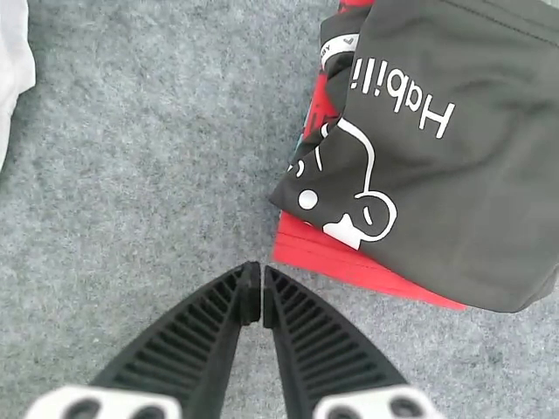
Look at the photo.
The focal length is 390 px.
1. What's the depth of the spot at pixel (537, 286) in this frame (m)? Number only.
0.21
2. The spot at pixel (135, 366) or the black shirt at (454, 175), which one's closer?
spot at pixel (135, 366)
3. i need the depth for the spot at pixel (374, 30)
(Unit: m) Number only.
0.20
